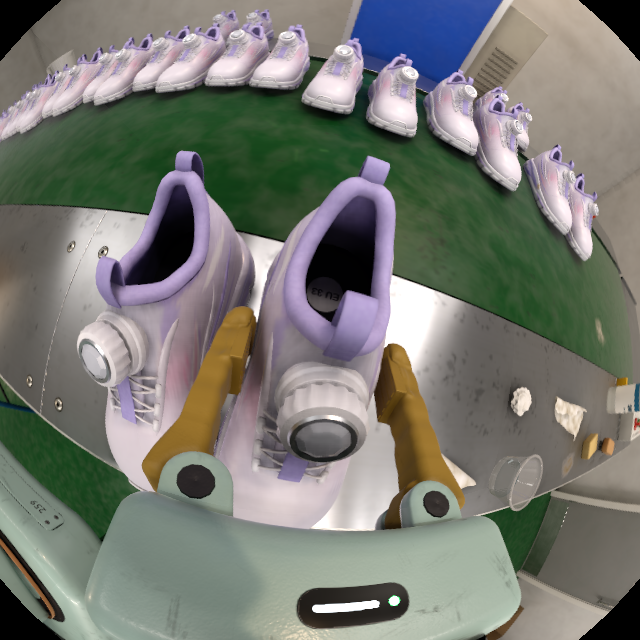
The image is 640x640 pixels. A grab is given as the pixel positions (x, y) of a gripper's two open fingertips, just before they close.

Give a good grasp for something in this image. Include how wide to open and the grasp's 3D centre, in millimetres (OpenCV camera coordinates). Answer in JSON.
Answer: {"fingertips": [[514, 423], [517, 379]], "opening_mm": 56, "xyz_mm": [243, 101, 227]}

